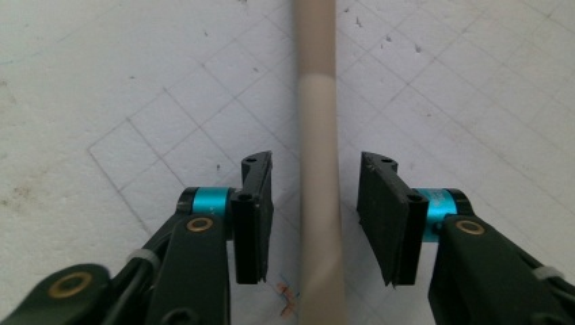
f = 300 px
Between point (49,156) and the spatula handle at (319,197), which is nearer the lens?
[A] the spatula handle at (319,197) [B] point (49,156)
A
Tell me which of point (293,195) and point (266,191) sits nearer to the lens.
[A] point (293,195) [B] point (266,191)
B
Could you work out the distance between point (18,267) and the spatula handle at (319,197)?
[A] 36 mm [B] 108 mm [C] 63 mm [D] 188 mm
B
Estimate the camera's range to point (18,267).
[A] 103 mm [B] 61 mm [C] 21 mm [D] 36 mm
A
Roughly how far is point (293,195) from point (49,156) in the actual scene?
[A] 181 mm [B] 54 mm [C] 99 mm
C
